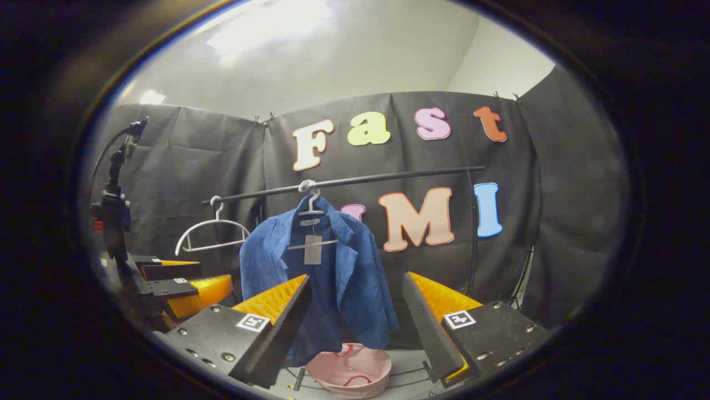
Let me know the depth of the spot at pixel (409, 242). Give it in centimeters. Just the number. 79.9
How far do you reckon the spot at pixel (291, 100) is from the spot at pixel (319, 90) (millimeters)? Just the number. 228
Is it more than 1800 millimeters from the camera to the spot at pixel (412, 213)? No
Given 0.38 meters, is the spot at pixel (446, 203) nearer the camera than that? No
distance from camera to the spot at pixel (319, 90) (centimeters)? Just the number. 104.4
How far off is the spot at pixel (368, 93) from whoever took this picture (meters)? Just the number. 1.012
